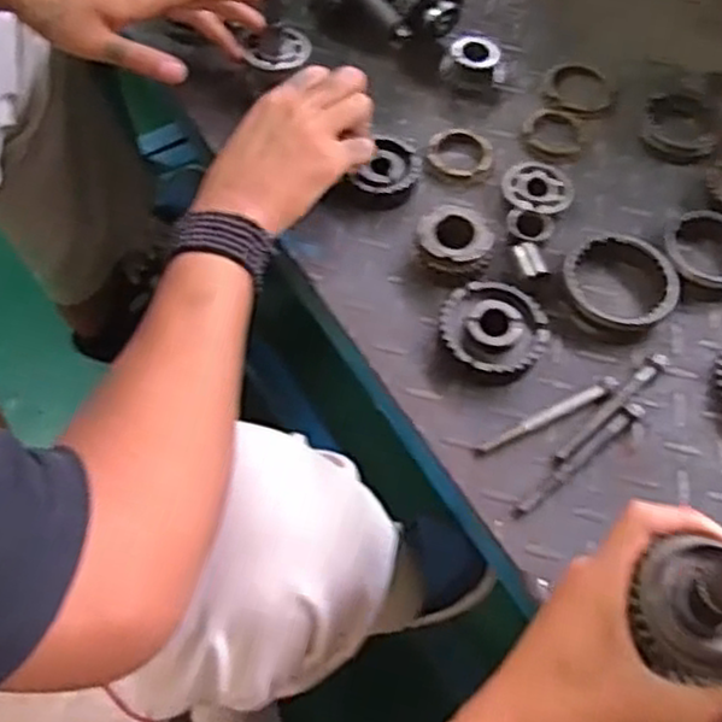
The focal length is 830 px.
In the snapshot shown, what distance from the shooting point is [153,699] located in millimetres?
465

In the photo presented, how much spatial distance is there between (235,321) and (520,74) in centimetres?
36.2

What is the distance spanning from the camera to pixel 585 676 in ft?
1.327

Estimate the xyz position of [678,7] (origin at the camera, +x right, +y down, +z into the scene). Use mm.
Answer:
(308, -342, 746)

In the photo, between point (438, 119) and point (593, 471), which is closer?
point (593, 471)

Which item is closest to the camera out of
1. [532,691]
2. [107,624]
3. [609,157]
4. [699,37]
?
[107,624]

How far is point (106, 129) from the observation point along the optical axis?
933 mm

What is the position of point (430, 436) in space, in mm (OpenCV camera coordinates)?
(45, 45, 529)

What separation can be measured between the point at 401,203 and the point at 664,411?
237 millimetres

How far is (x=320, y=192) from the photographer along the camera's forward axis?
0.570 metres

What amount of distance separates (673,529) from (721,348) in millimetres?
192

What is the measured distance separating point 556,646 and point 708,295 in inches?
11.32

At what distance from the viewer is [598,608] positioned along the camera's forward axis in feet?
1.355

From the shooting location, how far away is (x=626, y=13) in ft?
2.454

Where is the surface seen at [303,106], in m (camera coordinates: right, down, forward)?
(-0.040, -0.178, 0.567)

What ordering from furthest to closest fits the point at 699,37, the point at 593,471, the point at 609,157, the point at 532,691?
1. the point at 699,37
2. the point at 609,157
3. the point at 593,471
4. the point at 532,691

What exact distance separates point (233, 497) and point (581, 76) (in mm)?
466

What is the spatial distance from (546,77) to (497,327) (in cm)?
27.4

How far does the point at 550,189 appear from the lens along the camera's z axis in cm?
61.0

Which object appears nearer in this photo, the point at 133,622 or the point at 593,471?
the point at 133,622

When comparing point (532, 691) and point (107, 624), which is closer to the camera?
point (107, 624)

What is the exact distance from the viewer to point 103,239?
0.959m

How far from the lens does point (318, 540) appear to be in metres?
0.447
